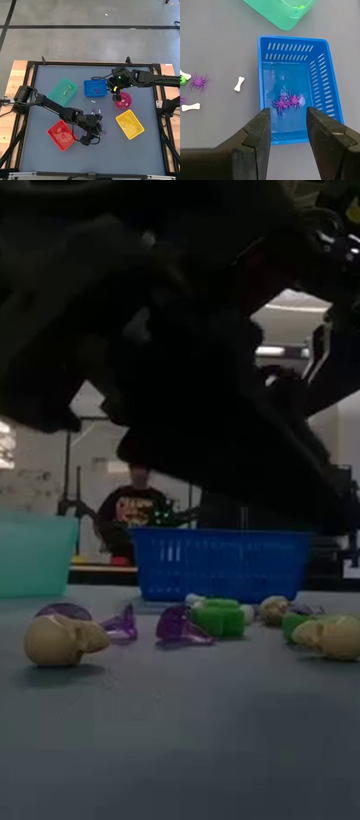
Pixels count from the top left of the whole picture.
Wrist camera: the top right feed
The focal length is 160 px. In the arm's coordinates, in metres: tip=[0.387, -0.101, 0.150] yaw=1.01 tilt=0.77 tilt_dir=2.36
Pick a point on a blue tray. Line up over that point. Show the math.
Blue tray: pixel (295, 90)
Spot straight below the gripper: (259, 138)
Gap right in the picture ≈ 0.060 m
Gap up in the picture ≈ 0.080 m
Picture right, in the arm's axes = (cos(yaw), sin(yaw)) = (cos(1.01), sin(1.01)) = (0.532, 0.847)
Picture up, in the arm's axes = (-sin(yaw), cos(yaw)) = (-0.847, 0.532)
Move = gap right × picture right + gap up × picture up = 0.060 × (0.532, 0.847) + 0.080 × (-0.847, 0.532) = (-0.036, 0.093) m
Goal = tip + move = (0.387, -0.101) + (-0.036, 0.093) = (0.351, -0.008) m
Distance to move = √((-0.036)² + 0.093²) = 0.100 m
Lined up to begin with (within 0.02 m)? 0.100 ≥ 0.02, so no
